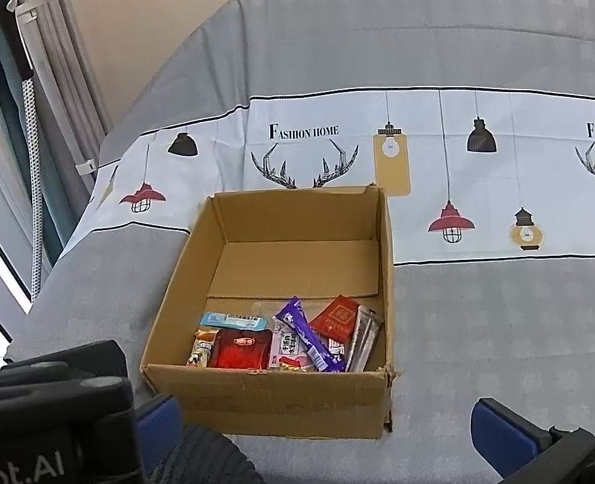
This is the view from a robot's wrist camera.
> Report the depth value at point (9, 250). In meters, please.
I'd say 1.147 m.
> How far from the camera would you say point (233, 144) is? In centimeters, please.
I'd say 82.1 cm.
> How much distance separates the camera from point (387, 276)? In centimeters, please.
53.9 cm or so.
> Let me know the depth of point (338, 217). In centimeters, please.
I'd say 71.3 cm.
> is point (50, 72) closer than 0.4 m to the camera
no
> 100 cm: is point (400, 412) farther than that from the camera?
no
